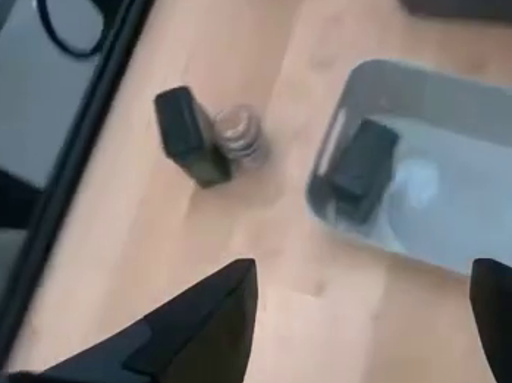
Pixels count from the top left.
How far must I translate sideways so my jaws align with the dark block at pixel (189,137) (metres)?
left 0.108 metres
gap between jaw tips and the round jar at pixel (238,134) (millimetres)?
roughly 295 millimetres
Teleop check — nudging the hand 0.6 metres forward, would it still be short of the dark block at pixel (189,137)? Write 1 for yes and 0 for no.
0
